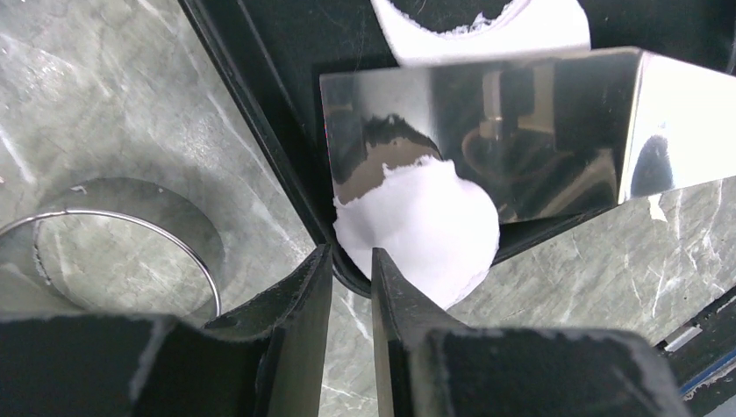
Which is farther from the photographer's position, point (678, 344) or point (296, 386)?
point (678, 344)

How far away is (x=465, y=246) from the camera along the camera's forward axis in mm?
156

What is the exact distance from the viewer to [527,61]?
0.478 ft

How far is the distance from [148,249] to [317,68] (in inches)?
4.35

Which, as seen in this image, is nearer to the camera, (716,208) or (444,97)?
(444,97)

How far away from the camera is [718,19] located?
178mm

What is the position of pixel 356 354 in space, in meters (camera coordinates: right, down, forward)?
(-0.007, 0.086, 0.223)

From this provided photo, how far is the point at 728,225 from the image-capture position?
0.795 feet

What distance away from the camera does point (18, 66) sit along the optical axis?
0.434ft

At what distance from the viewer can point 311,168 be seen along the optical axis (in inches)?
6.58

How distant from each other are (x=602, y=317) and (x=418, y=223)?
0.609ft

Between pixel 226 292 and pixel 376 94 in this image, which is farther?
pixel 226 292

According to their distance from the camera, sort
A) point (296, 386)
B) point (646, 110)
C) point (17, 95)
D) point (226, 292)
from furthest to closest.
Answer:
1. point (226, 292)
2. point (646, 110)
3. point (17, 95)
4. point (296, 386)

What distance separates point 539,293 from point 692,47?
14.9 centimetres

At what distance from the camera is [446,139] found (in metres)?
0.151

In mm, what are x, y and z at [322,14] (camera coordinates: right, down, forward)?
(-17, -74, 144)

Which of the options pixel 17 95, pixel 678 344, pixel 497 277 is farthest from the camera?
pixel 678 344

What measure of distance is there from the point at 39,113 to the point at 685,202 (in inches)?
12.87

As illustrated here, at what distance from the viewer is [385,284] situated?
100 millimetres

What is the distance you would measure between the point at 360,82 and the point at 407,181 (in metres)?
0.042

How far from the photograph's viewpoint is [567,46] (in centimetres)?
15.7

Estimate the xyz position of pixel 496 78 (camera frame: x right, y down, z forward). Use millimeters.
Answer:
(50, -50, 146)

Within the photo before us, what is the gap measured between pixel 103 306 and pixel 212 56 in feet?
0.423
